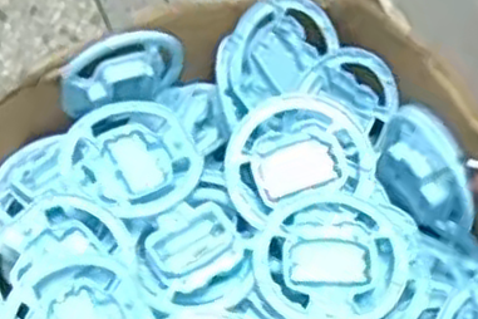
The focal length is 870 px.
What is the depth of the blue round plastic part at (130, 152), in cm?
64.1
